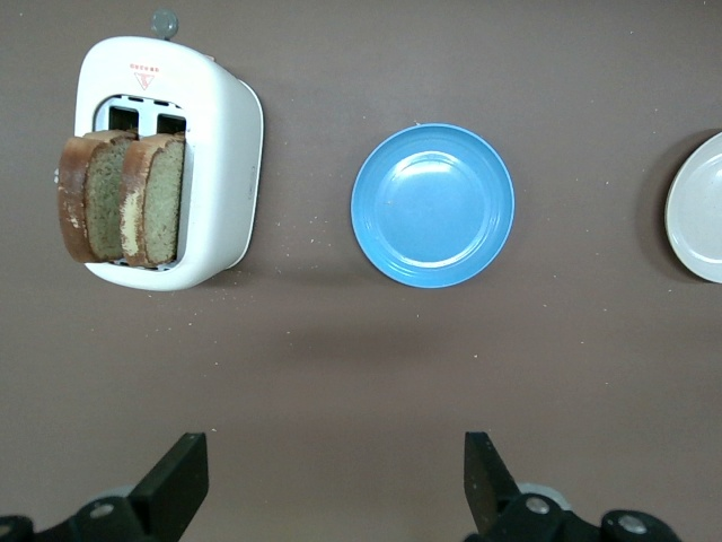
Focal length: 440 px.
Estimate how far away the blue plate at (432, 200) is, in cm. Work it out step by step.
Physical size ≈ 19.6 cm
Edges: (432, 124), (432, 287)
Size in pixels = 287 - 124 = 163 px
Distance from the camera = focal length × physical size / size in pixels = 440 × 19.6 / 163 = 52.9 cm
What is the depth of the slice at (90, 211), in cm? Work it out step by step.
Physical size ≈ 10.4 cm
Edges: (84, 262), (100, 131)
Size in pixels = √((100 - 84)² + (262 - 131)²) = 132 px
Distance from the camera = focal length × physical size / size in pixels = 440 × 10.4 / 132 = 34.7 cm
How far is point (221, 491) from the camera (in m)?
0.636
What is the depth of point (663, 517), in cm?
65.6
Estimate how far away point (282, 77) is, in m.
0.519
